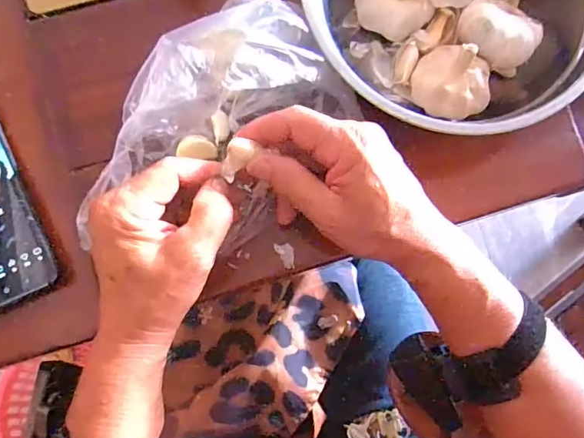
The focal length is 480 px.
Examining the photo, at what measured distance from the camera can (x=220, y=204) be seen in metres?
0.305

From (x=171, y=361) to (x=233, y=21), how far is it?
0.400 meters

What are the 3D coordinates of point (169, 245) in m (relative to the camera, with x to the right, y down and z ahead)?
(-0.074, 0.017, 0.293)

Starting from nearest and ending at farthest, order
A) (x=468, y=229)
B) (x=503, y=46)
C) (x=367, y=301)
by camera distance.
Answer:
(x=503, y=46), (x=367, y=301), (x=468, y=229)

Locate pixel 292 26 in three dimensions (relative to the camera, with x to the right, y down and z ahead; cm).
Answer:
(0.1, -12.6, 32.5)

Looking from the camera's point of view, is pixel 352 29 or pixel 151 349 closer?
pixel 151 349

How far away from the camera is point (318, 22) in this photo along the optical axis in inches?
13.16

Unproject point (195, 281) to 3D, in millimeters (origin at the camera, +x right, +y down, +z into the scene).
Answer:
(-60, 39, 297)

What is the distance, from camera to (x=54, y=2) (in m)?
0.412

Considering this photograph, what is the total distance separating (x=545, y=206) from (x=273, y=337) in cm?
89.7

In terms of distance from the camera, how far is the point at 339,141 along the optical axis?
29.7 centimetres

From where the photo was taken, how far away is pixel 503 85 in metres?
0.404

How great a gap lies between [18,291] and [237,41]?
0.774 feet

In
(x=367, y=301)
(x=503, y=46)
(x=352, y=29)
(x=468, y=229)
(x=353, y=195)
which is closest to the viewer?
(x=353, y=195)

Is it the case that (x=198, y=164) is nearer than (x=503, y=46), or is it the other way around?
(x=198, y=164)

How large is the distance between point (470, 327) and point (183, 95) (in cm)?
24.0

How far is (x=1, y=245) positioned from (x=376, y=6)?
1.092 feet

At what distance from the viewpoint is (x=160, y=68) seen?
0.308 metres

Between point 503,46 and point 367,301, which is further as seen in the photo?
point 367,301

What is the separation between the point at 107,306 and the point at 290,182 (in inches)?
5.49

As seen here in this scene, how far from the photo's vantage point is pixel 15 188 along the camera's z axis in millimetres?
366

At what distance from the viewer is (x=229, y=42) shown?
305 millimetres

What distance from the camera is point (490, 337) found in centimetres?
31.0
